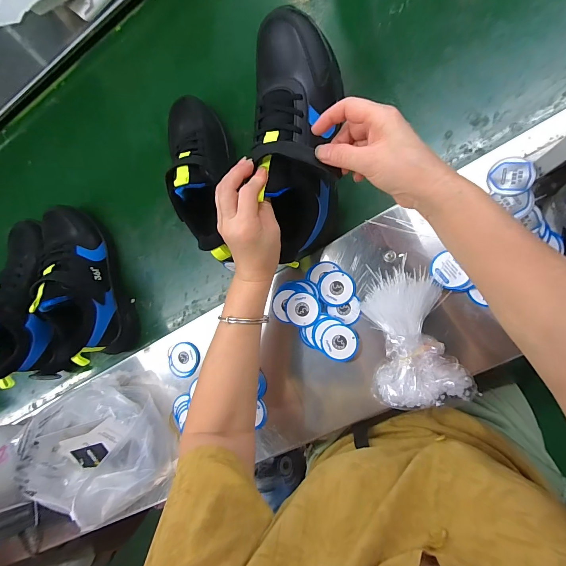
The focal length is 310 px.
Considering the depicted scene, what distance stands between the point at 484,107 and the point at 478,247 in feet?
0.921

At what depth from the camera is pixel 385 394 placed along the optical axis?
1.285 feet

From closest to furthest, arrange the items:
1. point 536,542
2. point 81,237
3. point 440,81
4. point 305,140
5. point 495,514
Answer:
1. point 536,542
2. point 495,514
3. point 305,140
4. point 440,81
5. point 81,237

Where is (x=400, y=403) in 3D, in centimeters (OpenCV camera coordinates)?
(14.4, 14.8, 38.3)

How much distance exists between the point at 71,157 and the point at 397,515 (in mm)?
758

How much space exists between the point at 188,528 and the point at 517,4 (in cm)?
70.4

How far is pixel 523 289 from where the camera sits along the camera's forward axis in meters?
0.255

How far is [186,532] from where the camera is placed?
0.248 metres

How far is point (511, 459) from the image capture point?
0.395 meters

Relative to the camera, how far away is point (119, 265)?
0.576 m

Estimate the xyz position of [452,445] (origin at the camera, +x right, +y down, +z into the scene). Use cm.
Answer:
(17.0, 16.4, 31.3)

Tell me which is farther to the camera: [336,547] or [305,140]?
[305,140]

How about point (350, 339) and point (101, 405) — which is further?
point (101, 405)

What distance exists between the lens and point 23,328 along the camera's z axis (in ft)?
1.721

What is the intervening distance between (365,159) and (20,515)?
2.666 feet

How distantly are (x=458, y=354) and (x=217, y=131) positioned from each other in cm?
52.7

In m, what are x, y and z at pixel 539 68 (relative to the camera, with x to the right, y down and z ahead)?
(0.335, -0.279, 0.407)

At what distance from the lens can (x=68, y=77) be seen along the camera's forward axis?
625 millimetres

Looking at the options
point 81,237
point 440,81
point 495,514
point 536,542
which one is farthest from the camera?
point 81,237

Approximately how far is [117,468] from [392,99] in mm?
675

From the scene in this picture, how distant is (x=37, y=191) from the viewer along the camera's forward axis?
0.660m

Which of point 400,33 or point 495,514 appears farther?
point 400,33

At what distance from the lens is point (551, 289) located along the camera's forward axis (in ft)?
0.786
